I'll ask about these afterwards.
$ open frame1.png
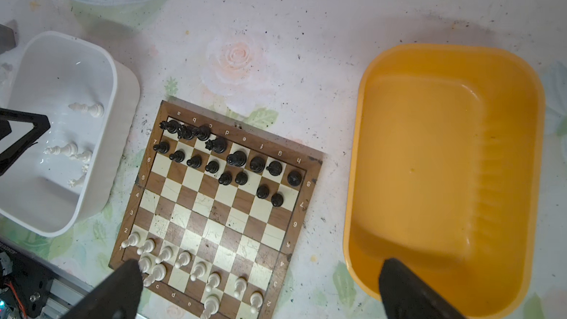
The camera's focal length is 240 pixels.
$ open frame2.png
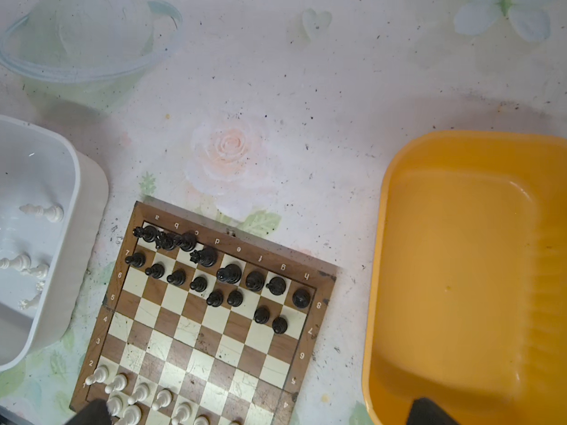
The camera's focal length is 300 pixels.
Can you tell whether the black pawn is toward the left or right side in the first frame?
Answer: left
